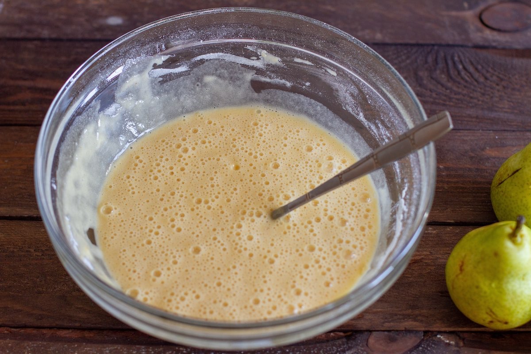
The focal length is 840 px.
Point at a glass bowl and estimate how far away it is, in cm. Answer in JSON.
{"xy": [273, 81], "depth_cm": 53.2}
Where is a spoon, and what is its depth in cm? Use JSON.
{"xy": [377, 158], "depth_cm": 41.8}
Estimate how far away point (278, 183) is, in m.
0.489
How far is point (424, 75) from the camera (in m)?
0.562
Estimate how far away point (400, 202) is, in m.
0.474
